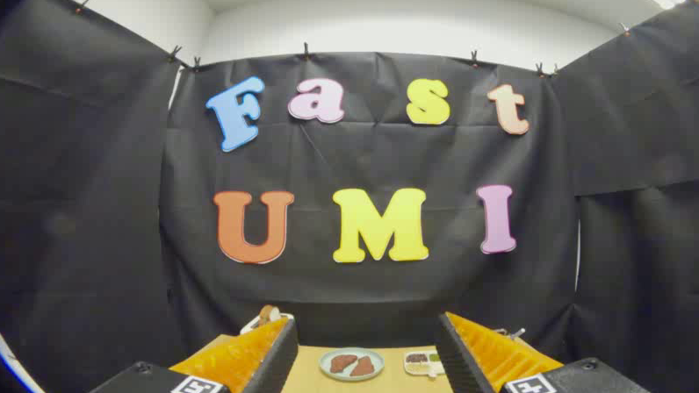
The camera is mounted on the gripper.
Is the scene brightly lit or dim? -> Brightly lit
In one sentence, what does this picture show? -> A wide view past a gripper's two orange-and-black fingers shows a table with a few items on it, in front of a black curtain decorated with colorful letters.
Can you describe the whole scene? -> Black cloth hangs around the space, held up by clips, with big colorful letters spelling "Fast UMI" on it. Below is a light wooden-looking table holding a plate with two brown pieces on it and small containers to either side. Two gripper fingers with orange parts reach in from the bottom of the view.
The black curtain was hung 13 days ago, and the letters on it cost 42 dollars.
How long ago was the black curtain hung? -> 13 days ago
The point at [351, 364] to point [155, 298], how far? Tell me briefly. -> About 795 mm.
